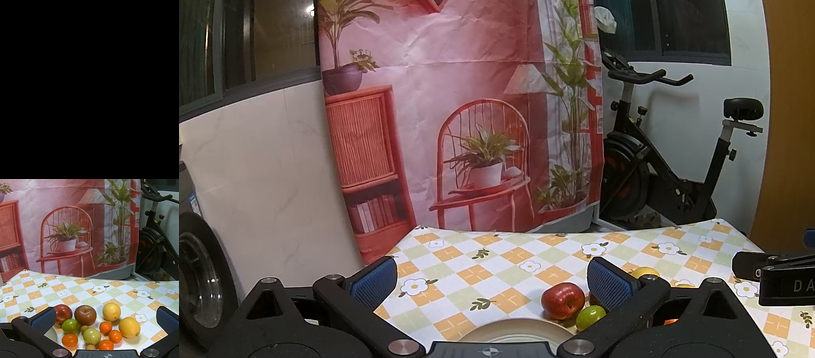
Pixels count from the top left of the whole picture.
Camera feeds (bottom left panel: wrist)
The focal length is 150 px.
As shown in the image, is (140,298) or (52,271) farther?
(52,271)

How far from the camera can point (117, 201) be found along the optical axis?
1.190 m

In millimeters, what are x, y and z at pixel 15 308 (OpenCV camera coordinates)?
(-288, 149, 528)

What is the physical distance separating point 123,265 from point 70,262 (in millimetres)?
561

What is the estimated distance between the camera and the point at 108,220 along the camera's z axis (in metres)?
1.221

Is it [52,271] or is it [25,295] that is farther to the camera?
[52,271]

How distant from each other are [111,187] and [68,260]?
0.680 m

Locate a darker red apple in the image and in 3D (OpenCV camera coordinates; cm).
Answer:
[85,315], at (-1.3, 13.2, 42.4)

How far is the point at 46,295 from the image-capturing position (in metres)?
0.605

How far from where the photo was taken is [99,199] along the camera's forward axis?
1110mm

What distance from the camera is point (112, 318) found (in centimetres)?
43.3

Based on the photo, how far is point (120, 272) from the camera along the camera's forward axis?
4.899 feet

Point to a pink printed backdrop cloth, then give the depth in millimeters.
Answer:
(63, 199), 985 millimeters

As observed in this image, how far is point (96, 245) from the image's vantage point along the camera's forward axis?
1258 millimetres

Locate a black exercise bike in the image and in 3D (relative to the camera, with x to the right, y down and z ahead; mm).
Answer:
(171,251), at (694, -153, 1182)

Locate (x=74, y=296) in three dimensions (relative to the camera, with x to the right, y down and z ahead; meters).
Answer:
(-0.058, 0.108, 0.598)

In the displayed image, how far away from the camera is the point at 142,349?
0.347m

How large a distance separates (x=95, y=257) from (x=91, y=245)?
11.4 cm

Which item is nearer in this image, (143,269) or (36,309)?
(36,309)

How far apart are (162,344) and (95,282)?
0.633 meters
